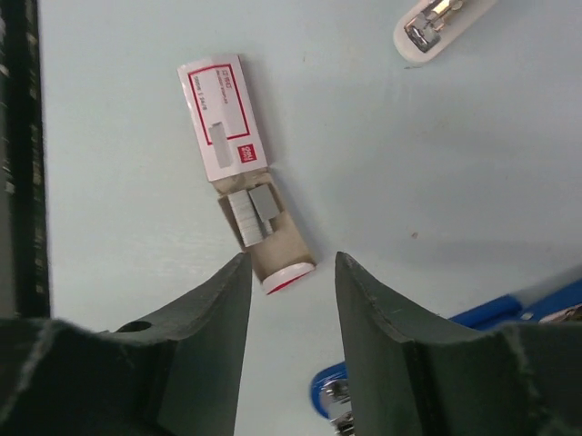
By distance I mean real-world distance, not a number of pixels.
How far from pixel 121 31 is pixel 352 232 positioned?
7.70 inches

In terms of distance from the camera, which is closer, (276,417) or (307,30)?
(307,30)

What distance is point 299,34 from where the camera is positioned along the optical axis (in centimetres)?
21.9

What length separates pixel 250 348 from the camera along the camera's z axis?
9.74 inches

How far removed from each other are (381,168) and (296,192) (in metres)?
0.056

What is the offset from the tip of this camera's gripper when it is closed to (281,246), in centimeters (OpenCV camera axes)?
(-0.8, 0.1, 8.6)

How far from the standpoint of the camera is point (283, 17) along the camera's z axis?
0.218 m

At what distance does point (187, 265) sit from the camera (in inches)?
9.52

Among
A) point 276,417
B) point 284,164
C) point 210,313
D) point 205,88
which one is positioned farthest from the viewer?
point 276,417

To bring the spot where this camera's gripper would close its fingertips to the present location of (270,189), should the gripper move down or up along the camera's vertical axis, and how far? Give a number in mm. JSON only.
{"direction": "up", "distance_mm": 37}

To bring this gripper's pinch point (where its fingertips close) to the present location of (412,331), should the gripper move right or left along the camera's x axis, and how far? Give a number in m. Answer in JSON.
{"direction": "right", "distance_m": 0.024}

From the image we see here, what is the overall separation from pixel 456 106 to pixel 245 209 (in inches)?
5.82

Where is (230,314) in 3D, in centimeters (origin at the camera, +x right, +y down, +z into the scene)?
(-1.8, 2.6, 9.7)

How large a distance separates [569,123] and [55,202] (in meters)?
0.339

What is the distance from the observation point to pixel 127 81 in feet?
0.744

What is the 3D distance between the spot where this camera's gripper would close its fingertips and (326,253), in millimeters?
90

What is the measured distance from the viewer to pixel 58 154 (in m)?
0.236

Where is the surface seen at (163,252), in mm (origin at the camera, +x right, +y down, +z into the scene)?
(-90, 22, 241)

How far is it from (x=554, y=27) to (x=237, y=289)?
0.245 meters

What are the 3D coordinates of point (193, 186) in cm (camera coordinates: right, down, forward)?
(-6.7, -2.2, 23.5)

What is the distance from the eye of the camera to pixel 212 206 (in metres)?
0.236

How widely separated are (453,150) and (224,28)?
0.535 ft

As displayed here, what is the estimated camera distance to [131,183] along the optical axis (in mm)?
236

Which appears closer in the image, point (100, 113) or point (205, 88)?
point (205, 88)

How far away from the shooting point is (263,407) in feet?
0.828

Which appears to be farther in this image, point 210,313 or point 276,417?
point 276,417

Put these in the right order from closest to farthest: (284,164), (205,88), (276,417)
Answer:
(205,88) < (284,164) < (276,417)
